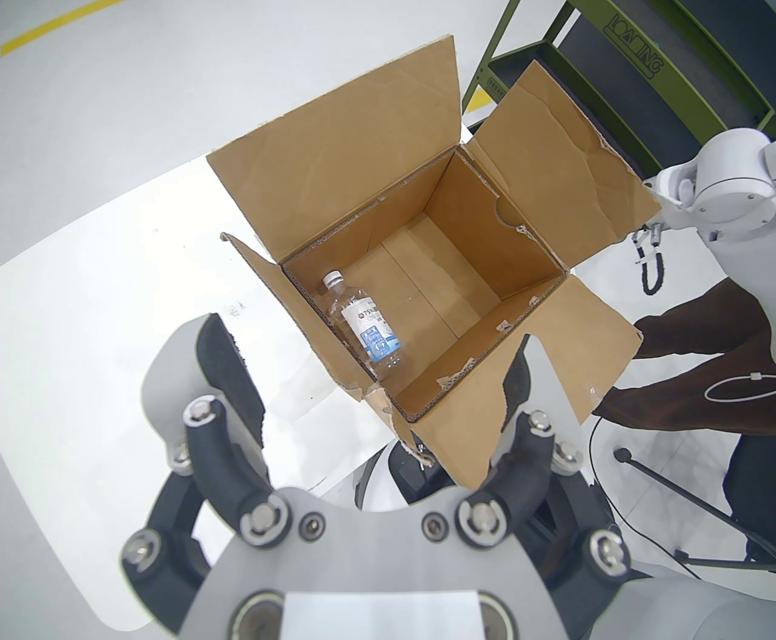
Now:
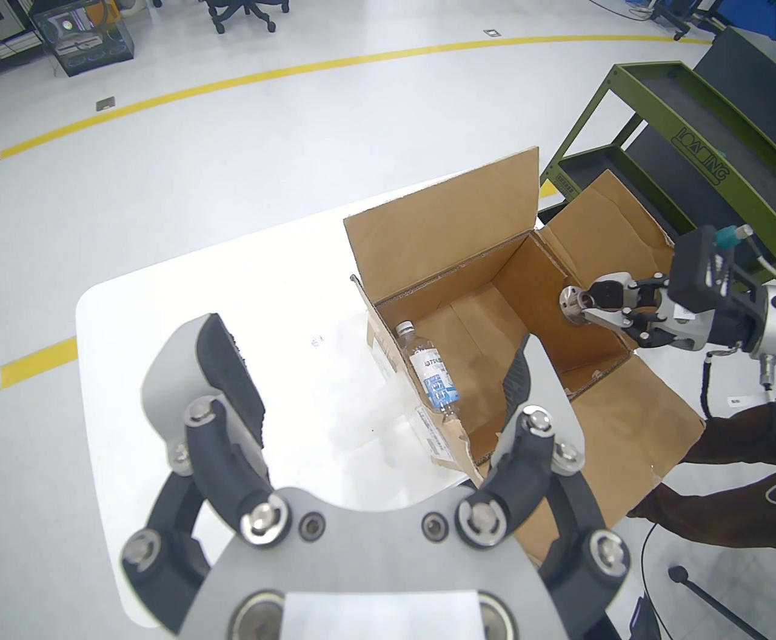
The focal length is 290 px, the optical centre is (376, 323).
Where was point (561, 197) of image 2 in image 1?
[494, 106]
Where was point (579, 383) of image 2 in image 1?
[516, 312]
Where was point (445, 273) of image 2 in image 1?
[363, 210]
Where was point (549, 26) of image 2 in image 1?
out of view
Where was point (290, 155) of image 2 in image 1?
[181, 84]
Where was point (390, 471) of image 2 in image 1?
[341, 431]
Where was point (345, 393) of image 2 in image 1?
[279, 361]
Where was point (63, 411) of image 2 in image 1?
out of view
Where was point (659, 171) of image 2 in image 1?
[593, 69]
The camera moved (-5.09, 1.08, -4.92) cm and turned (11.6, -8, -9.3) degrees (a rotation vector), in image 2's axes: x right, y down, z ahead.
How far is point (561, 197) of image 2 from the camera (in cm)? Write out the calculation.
Same point in image 1: (494, 106)
Lens distortion: too large to triangulate
Depth by eye ≈ 151.7 cm
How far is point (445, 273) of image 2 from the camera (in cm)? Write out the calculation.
Same point in image 1: (363, 210)
Lens distortion: small
Corrected for the turn = (363, 210) rotated by (-11.6, 8, 9.3) degrees = (416, 275)
Disparity in x = 416 - 445 = -29 px
Pixels from centre = 416 - 376 = 40 px
Depth = (focal length × move right - pixels from centre × move ahead) / disparity = (290 × (-5.09) - 40 × (-4.92)) / (-29) = (-1476.1 - (-196.8)) / (-29) = -1279.3 / (-29) = 44.1 cm
